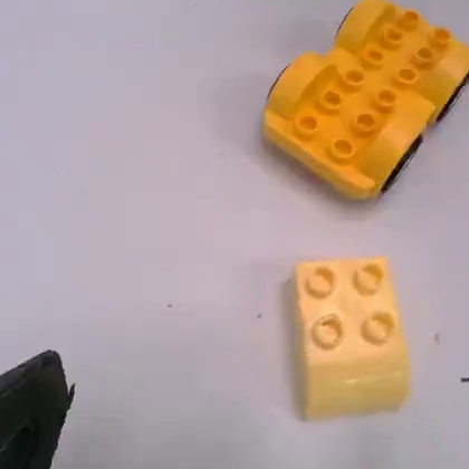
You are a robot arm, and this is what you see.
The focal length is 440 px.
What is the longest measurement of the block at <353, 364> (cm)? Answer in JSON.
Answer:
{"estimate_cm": 5.0}
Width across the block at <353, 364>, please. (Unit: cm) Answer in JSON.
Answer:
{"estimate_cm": 3.3}
